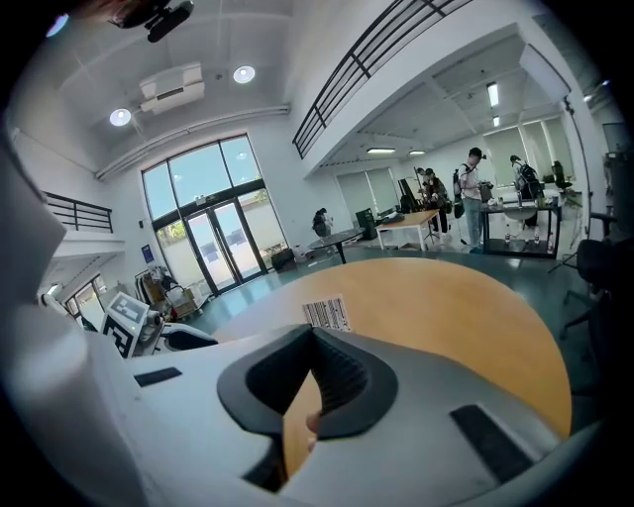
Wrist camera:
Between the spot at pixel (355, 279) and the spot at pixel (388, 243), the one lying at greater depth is the spot at pixel (388, 243).
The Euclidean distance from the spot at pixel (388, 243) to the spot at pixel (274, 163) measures 12.4 ft.
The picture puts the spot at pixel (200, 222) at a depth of 11.4 ft.
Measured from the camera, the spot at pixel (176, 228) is 10.5 ft away.
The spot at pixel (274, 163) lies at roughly 12.6 ft from the camera.
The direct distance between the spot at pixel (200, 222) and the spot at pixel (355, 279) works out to 14.6 ft.
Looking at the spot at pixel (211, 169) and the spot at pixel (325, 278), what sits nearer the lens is the spot at pixel (325, 278).
